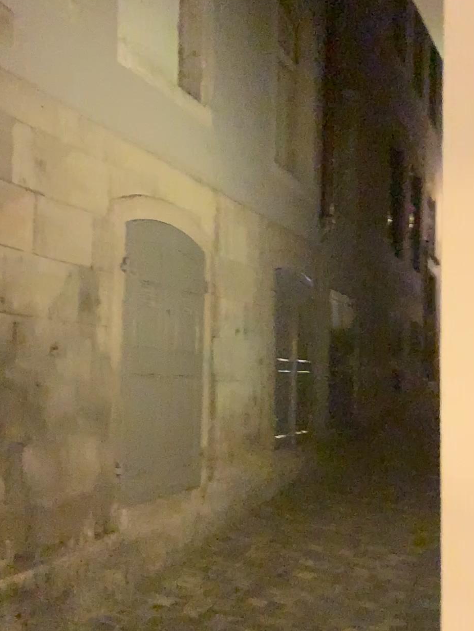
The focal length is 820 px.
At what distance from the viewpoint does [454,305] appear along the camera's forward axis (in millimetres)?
2331

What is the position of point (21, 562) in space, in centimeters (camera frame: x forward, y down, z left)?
(379, 115, 100)

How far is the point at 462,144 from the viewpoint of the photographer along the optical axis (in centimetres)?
236

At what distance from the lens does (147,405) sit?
4.97 metres

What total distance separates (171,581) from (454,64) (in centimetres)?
361

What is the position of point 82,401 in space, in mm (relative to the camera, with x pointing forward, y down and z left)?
(4309, 452, 811)

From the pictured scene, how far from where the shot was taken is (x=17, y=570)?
3761 mm

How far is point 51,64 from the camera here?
4.10m

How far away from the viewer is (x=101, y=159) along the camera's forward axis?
452 centimetres

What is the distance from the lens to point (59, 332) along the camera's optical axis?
4.12 m

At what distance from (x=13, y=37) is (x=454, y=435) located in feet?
8.98

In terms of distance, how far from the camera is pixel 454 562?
2.23 metres

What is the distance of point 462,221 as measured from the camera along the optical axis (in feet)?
7.68

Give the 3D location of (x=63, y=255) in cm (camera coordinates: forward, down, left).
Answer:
(415, -30, 88)
